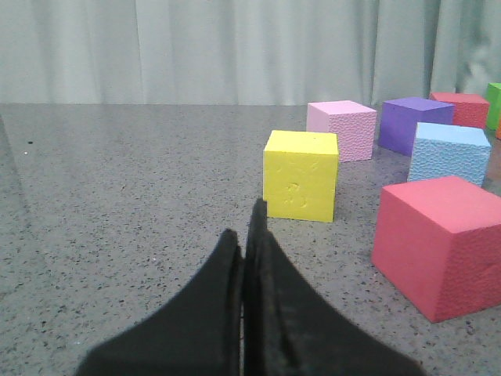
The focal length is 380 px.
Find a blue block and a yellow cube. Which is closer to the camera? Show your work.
Blue block: at (446, 150), depth: about 34.3 cm
Yellow cube: at (301, 160), depth: about 30.9 cm
Comparison: 30.9 < 34.3
Answer: yellow cube
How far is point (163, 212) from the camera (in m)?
0.341
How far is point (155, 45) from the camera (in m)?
0.711
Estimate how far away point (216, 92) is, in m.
0.747
